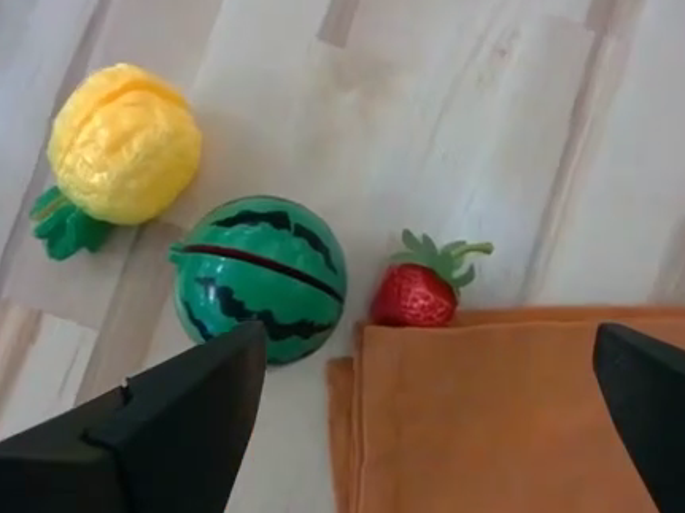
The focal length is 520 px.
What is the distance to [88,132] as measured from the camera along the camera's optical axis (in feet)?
0.60

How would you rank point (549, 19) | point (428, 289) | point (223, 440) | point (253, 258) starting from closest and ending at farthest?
1. point (223, 440)
2. point (253, 258)
3. point (428, 289)
4. point (549, 19)

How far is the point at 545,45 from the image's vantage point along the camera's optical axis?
0.22m

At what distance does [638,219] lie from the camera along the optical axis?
21.9cm

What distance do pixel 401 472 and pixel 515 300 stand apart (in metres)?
0.09

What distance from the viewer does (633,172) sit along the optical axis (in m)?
0.22

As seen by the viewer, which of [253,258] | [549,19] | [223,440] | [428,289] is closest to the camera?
[223,440]

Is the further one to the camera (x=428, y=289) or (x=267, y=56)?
(x=267, y=56)

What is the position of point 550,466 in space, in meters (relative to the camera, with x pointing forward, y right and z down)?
(0.211, 0.089, 0.089)

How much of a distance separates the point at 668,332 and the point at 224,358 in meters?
0.20

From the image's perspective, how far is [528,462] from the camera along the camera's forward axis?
21.1cm

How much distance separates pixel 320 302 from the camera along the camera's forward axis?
175 mm

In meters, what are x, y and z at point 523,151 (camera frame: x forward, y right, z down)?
(0.221, 0.080, -0.046)

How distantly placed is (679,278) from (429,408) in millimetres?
127

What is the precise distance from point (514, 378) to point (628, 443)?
0.12m

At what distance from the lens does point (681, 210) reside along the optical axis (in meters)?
0.22

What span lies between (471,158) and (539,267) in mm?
57

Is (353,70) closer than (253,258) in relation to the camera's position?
No

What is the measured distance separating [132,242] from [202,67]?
81 mm

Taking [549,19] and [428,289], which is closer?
[428,289]

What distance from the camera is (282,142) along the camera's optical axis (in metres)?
0.23

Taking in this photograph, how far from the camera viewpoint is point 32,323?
0.23m

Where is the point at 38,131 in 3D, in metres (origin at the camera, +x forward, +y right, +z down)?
(0.230, -0.129, -0.054)
